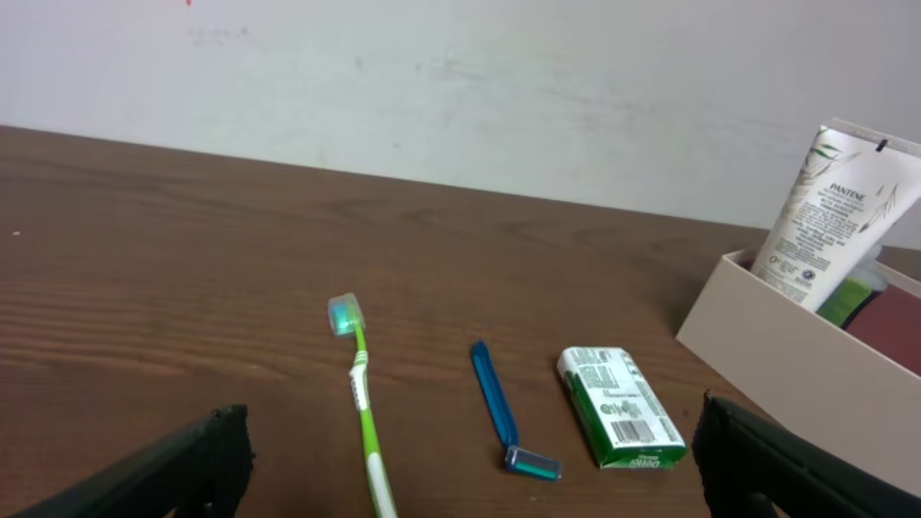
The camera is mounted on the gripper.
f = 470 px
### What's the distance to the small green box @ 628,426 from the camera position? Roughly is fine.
11 in.

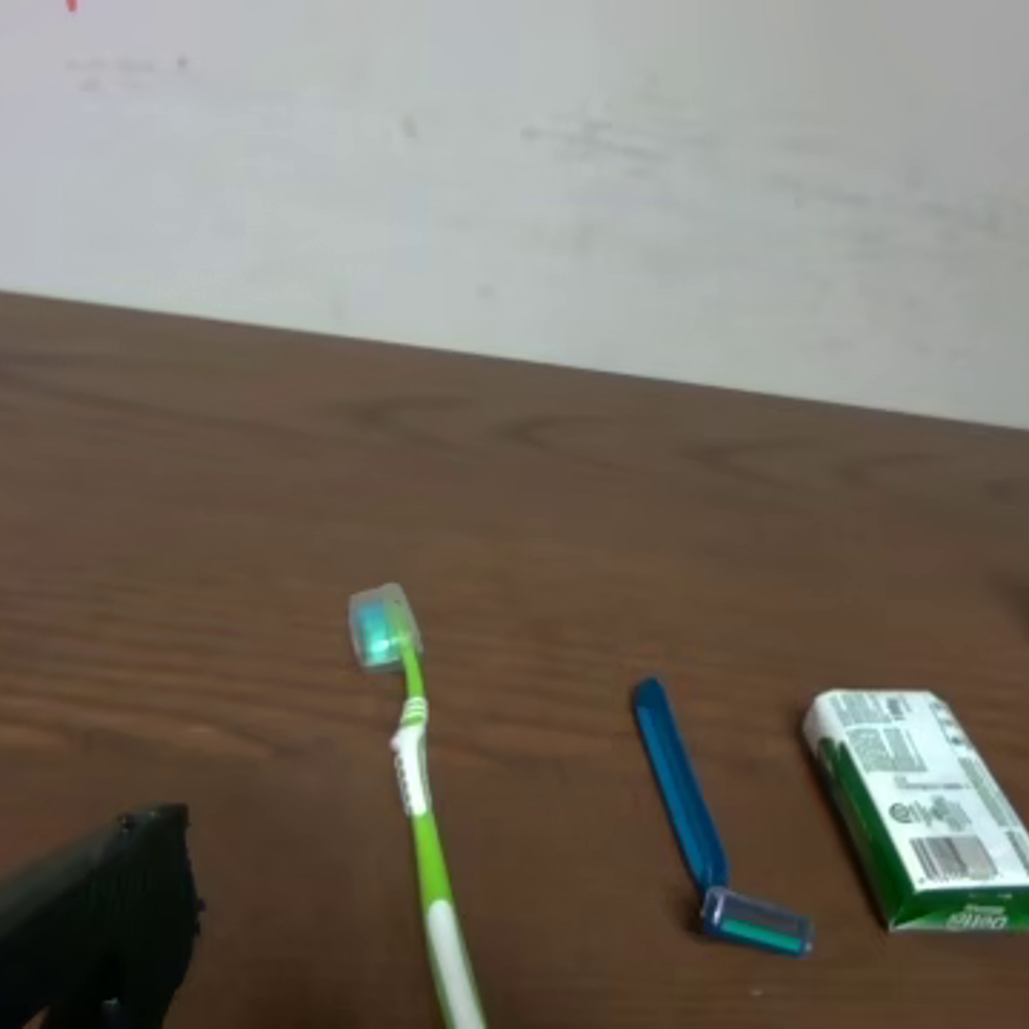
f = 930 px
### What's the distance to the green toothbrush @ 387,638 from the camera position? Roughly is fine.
14 in.

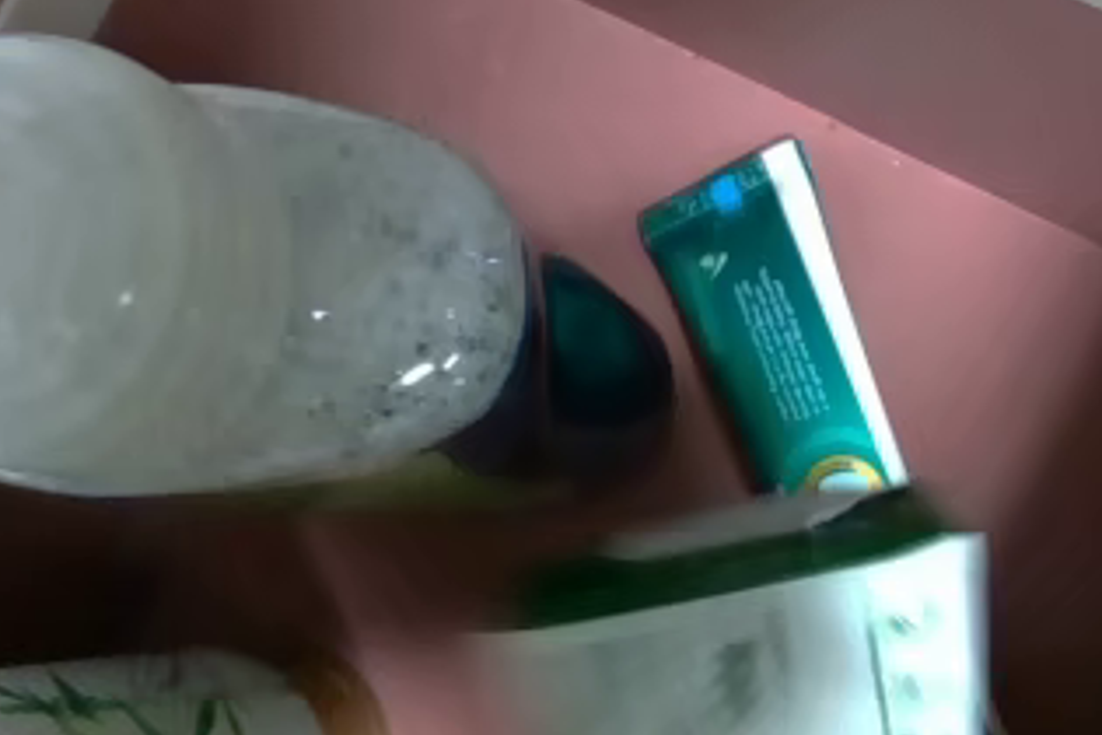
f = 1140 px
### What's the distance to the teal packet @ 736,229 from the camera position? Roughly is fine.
8 in.

